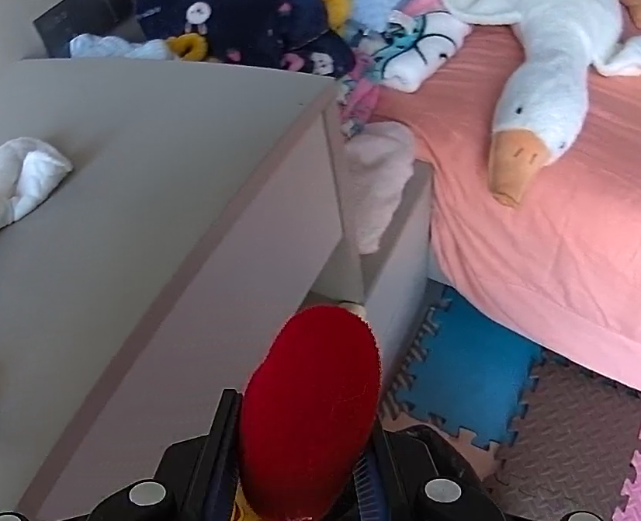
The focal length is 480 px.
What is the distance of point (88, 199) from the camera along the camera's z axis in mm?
313

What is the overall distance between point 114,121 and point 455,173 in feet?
1.713

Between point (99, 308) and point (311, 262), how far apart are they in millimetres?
219

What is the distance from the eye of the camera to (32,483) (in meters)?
0.194

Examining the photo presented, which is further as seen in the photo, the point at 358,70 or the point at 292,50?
the point at 358,70

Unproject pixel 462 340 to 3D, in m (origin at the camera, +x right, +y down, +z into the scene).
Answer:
(0.314, 0.173, 1.006)

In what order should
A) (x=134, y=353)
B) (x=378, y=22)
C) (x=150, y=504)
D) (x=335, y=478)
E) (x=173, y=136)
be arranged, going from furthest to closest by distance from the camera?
(x=378, y=22)
(x=173, y=136)
(x=134, y=353)
(x=335, y=478)
(x=150, y=504)

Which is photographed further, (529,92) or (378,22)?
(378,22)

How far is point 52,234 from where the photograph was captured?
0.298 metres

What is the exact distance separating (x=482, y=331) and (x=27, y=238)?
0.930 metres

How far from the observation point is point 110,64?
44.8cm

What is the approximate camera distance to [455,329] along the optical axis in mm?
1024

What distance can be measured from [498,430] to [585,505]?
25.0cm

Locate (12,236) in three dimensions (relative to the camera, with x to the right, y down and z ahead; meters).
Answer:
(-0.232, -0.021, 0.306)

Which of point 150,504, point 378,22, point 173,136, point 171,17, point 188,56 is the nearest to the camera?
point 150,504

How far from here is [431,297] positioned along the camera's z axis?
42.30 inches

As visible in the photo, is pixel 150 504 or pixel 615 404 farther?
pixel 615 404

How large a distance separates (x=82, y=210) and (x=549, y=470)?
912 mm

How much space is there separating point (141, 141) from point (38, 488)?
0.844ft

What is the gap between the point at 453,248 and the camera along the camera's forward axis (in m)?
0.830

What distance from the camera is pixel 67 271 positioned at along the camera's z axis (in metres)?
0.275

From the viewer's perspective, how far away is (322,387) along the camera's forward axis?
0.094 metres

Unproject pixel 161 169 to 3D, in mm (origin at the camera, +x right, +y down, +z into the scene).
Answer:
(-110, -65, 317)
